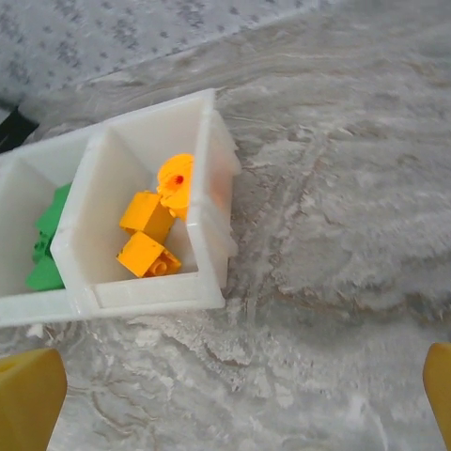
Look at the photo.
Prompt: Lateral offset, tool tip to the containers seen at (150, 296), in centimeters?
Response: Left 6.8 cm

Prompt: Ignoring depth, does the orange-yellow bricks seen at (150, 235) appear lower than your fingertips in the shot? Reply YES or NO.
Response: NO

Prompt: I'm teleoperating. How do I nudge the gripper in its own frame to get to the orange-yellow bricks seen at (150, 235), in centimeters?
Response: Left 8.1 cm, down 7.7 cm, forward 22.6 cm

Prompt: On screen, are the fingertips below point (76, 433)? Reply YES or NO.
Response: NO

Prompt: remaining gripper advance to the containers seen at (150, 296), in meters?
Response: 0.157 m

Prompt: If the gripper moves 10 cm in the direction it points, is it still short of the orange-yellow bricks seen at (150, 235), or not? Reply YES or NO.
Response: YES

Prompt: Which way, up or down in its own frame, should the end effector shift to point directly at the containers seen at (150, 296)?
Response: Down

